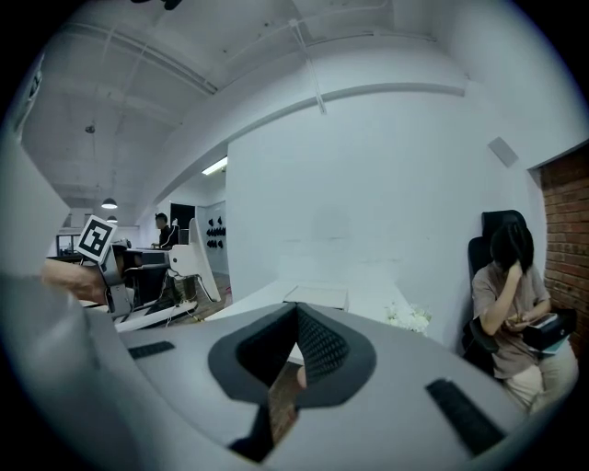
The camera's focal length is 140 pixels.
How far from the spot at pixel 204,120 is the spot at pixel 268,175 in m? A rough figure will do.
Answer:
Approximately 1.8 m.
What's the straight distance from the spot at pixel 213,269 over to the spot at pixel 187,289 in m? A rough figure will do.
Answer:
Approximately 3.0 m.
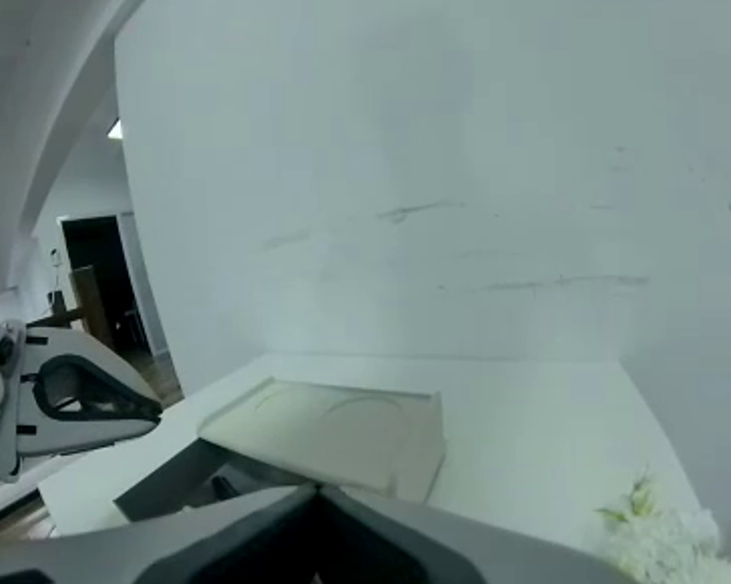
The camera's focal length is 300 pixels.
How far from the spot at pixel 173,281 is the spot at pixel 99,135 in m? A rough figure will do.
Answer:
Approximately 4.8 m.
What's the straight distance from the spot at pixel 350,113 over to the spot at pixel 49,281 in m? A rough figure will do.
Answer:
Approximately 5.3 m.
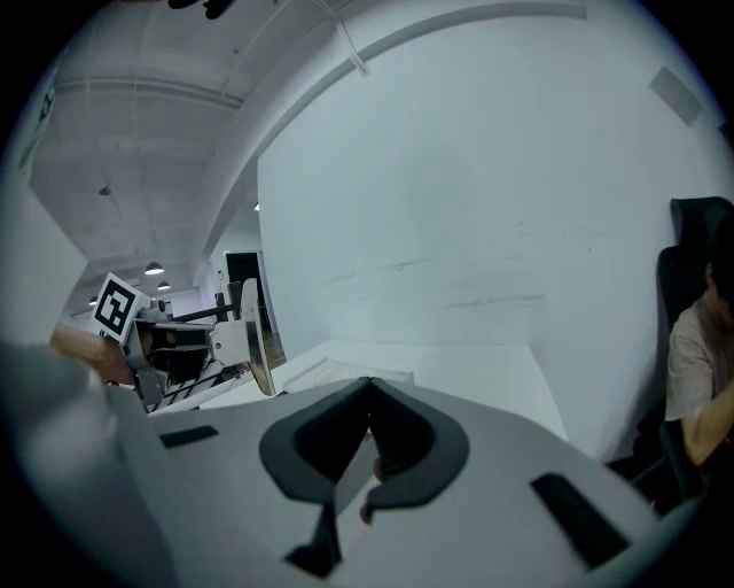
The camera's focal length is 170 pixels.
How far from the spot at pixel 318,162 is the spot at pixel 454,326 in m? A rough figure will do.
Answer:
Approximately 0.9 m.
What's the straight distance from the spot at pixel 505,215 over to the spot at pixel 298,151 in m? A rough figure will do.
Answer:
Approximately 1.1 m.
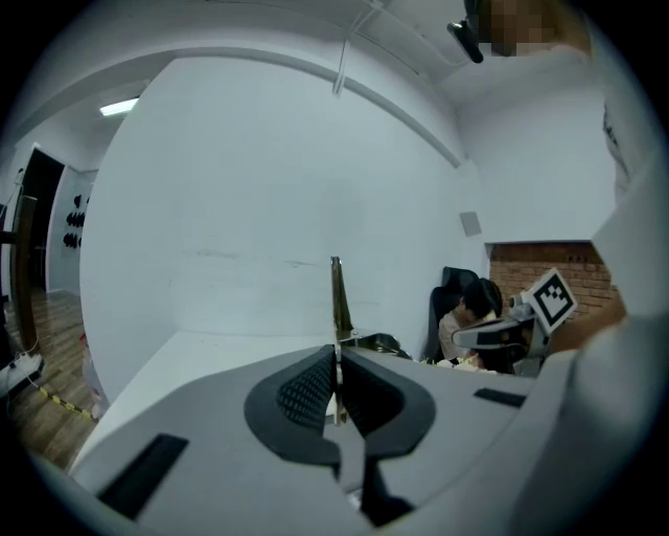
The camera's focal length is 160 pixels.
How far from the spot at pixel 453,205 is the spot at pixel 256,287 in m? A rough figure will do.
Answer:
Approximately 1.5 m.
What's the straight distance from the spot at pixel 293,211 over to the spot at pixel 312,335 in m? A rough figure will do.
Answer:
Approximately 0.5 m.
